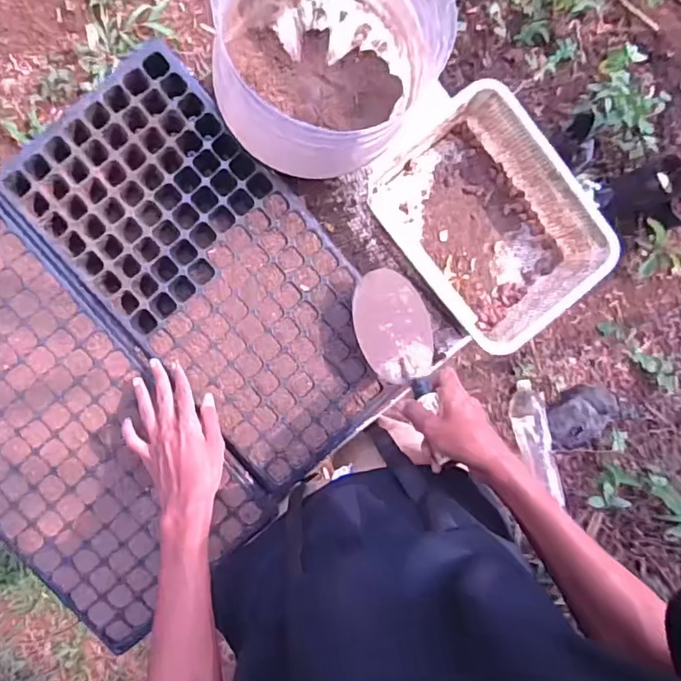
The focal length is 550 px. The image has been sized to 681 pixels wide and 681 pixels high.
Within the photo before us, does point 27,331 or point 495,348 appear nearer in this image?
point 27,331

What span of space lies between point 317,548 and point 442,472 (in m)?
0.168

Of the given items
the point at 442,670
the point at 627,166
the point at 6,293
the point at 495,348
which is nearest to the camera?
the point at 442,670

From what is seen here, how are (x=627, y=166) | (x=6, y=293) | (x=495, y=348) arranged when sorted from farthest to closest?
(x=627, y=166), (x=495, y=348), (x=6, y=293)

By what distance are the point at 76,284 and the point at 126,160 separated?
0.166m

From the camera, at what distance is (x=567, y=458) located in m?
1.545

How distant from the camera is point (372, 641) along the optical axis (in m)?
0.330

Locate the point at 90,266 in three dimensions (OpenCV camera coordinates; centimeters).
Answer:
(-31.3, -9.2, 64.9)

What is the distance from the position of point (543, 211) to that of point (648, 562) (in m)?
1.140

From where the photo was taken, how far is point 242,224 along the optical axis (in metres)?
0.683

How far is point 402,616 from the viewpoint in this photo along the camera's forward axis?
0.358 m

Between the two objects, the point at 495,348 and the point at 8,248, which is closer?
the point at 8,248

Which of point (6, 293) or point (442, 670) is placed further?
point (6, 293)

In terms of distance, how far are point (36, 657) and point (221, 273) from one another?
1.319m

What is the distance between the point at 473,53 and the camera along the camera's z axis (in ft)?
4.810

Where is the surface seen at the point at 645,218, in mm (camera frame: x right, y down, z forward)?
(758, -309, 1503)

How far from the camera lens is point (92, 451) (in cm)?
64.7

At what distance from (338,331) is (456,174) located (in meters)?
0.273

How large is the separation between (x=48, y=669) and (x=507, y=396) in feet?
4.668

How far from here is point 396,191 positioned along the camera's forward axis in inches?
29.96

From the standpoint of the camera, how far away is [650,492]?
1.540m

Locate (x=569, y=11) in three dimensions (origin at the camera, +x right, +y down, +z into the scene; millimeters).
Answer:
(550, -806, 1433)

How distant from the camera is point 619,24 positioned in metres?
1.533
